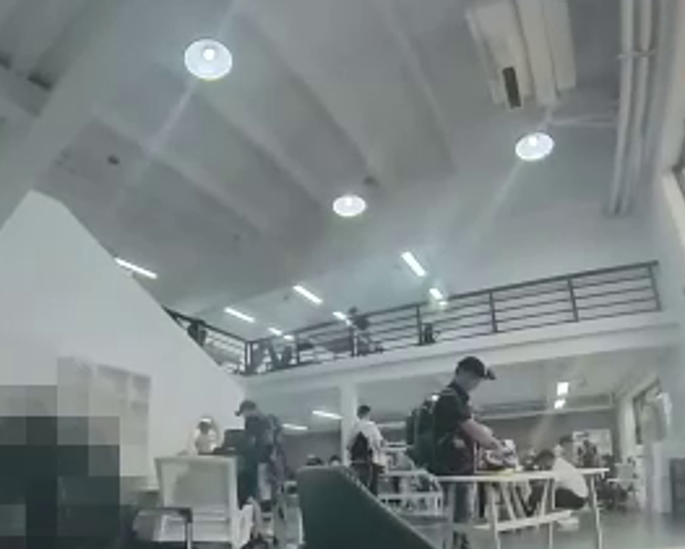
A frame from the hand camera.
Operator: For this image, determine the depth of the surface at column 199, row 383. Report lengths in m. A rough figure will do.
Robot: about 4.89 m
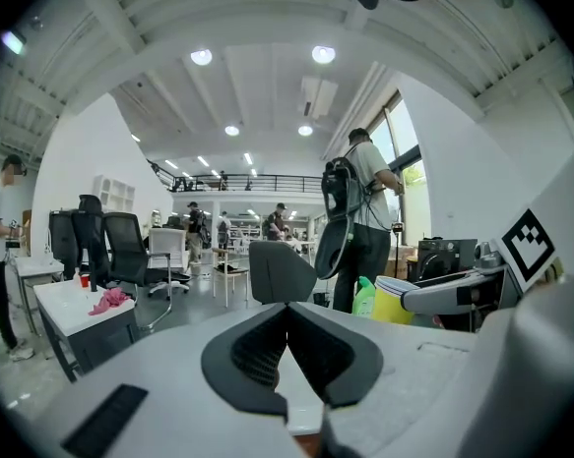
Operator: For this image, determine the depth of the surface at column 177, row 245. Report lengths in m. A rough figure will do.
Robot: about 1.59 m
